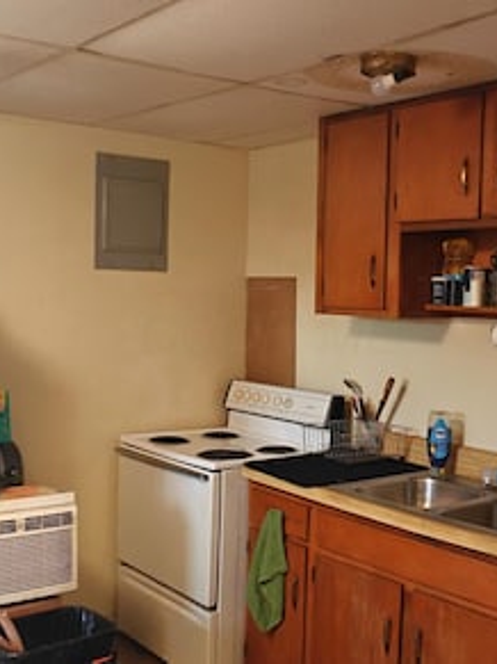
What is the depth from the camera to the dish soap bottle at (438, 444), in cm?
308.4
